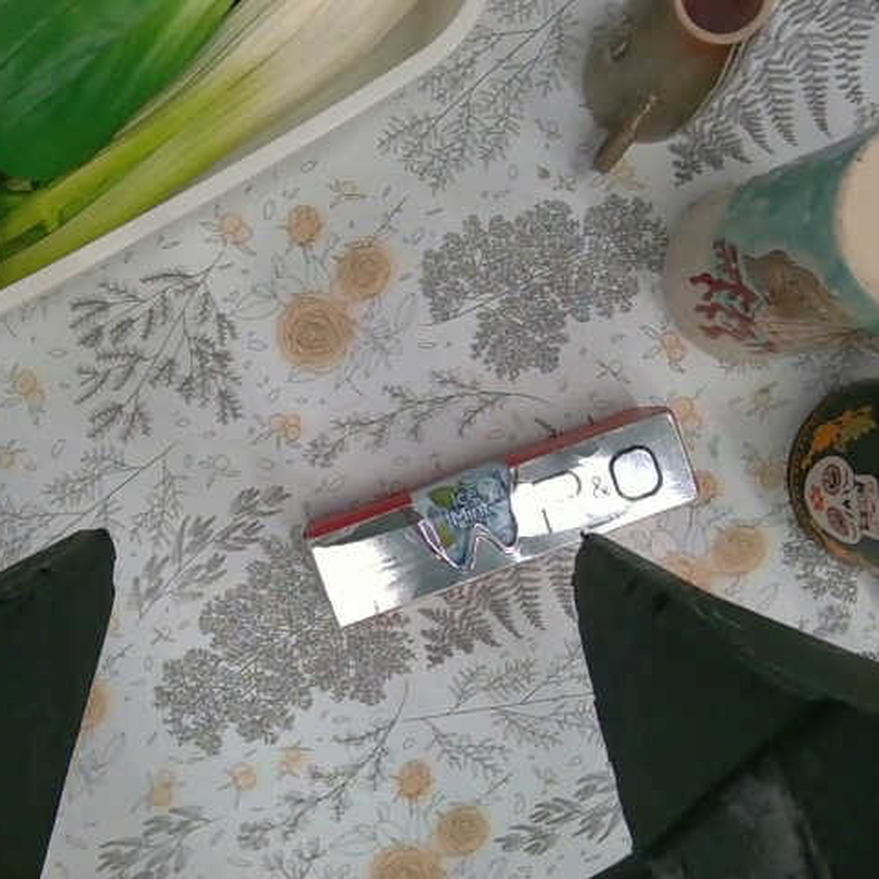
**Question:** If the small brown mug at (660, 59) is the target, is a leftward correction in the camera view the wrong move?
[A] no [B] yes
**Answer:** B

**Question:** Dragging the small brown mug at (660, 59) to the left in the image: away from the centre or toward the centre?
[A] away from the centre [B] toward the centre
**Answer:** B

